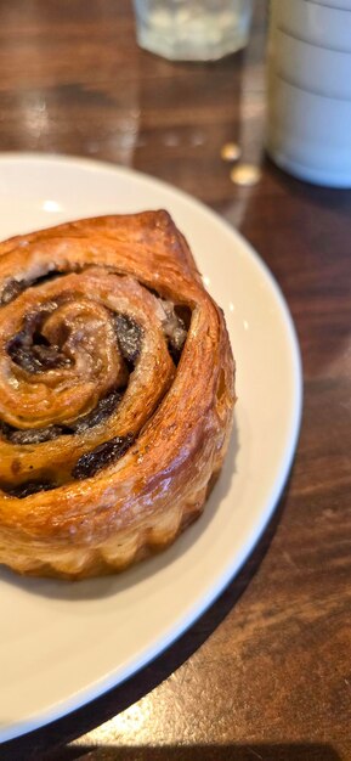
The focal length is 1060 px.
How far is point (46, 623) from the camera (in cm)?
25.4
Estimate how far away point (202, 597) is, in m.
0.252
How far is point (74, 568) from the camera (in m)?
0.258
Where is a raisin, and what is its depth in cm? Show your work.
Pixel: (102, 456)
Opposite edges: (72, 474), (132, 437)
Size in pixels = sqrt((132 - 72)^2 + (474 - 437)^2) = 70 px
True size ≈ 1.7 cm
Depth = focal length * true size / size in pixels = 1060 * 1.7 / 70 = 25.7 cm
